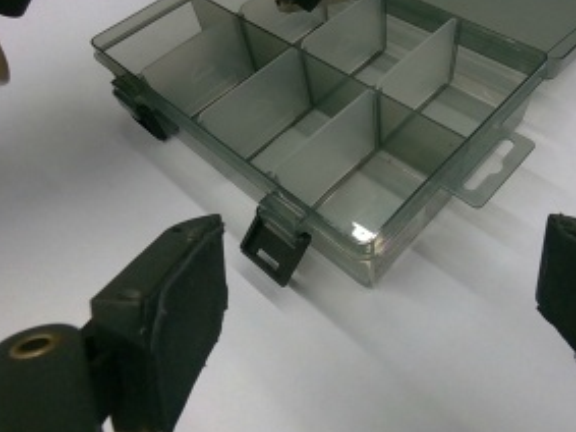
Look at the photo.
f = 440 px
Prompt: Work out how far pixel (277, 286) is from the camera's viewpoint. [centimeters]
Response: 19.5 centimeters from the camera.

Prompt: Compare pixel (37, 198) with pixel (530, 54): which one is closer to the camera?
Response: Pixel (530, 54).

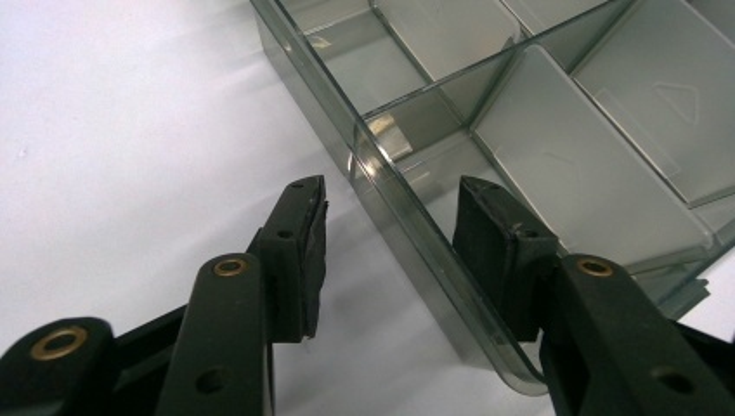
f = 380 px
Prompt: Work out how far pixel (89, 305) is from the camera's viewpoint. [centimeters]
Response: 10.2 centimeters from the camera.

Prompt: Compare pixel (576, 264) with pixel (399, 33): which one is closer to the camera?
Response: Pixel (576, 264).

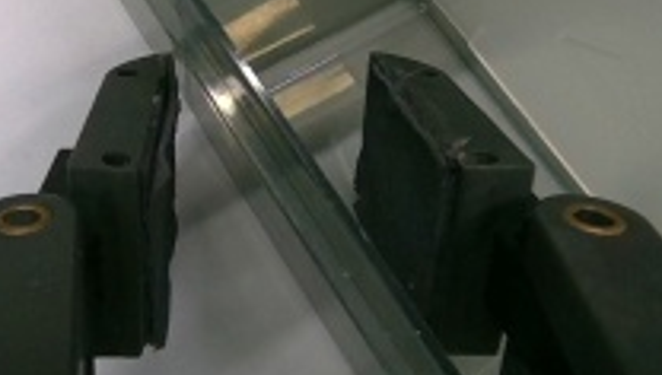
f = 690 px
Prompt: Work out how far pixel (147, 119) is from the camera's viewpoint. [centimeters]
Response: 7.7 centimeters from the camera.

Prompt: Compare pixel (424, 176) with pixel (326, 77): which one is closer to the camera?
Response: Pixel (424, 176).

